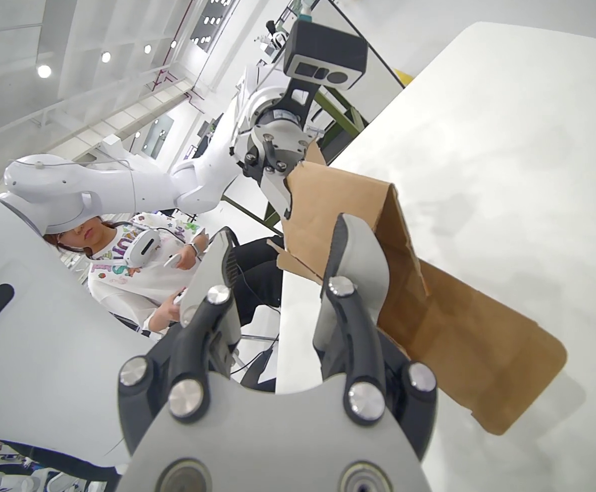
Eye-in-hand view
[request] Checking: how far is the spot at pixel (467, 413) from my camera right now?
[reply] 19.8 cm
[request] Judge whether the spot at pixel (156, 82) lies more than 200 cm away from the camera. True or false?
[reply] True
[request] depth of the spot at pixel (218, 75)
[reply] 493.6 cm
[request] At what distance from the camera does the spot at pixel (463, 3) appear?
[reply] 117.1 cm
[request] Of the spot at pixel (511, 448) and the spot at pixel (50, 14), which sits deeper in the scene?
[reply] The spot at pixel (50, 14)
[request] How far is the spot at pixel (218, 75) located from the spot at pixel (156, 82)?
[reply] 183.8 cm
